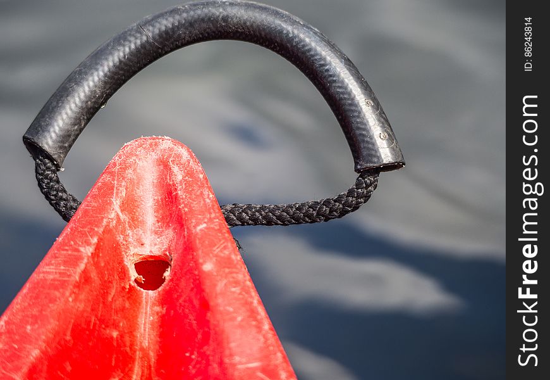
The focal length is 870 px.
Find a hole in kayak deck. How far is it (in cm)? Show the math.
Location: (151, 273)
Endpoints: (134, 282), (169, 263)
Size in pixels = sqrt((169 - 134)**2 + (282 - 263)**2) = 40 px
True size ~ 1.3 cm
Distance from the camera = focal length * true size / size in pixels = 870 * 1.3 / 40 = 28.3 cm
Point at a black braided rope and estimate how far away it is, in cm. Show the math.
Location: (232, 210)
Endpoints: (42, 192), (358, 208)
Size in pixels = sqrt((358 - 42)**2 + (208 - 192)**2) = 316 px
True size ~ 11.4 cm
Distance from the camera = focal length * true size / size in pixels = 870 * 11.4 / 316 = 31.4 cm
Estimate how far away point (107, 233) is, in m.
0.277
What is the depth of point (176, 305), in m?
0.269
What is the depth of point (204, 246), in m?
0.271
